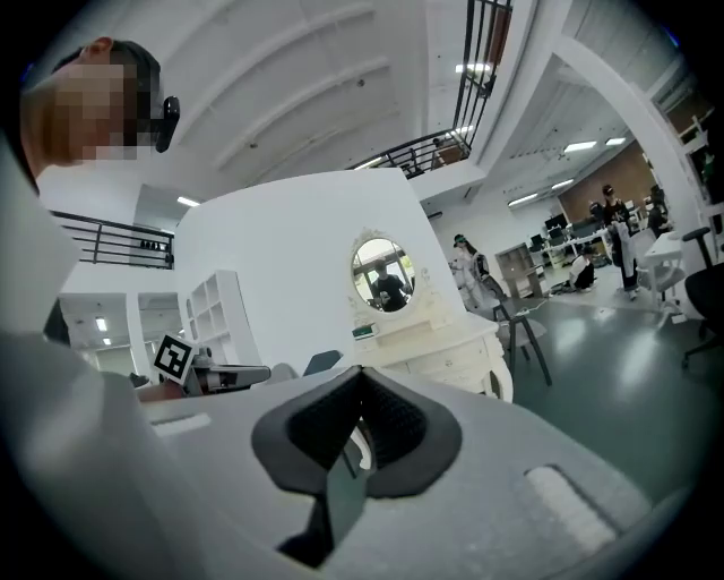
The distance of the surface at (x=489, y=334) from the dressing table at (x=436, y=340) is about 0.9 ft.
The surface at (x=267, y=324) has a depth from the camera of 5.1 ft.
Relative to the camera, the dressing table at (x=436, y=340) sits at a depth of 2.8 ft.
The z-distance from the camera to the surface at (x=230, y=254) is 5.6 ft.
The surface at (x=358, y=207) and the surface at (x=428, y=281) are 2.5 ft apart.
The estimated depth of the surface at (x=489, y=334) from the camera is 2.2 ft.
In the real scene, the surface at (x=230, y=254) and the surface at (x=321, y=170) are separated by 15.8 ft, point to point.
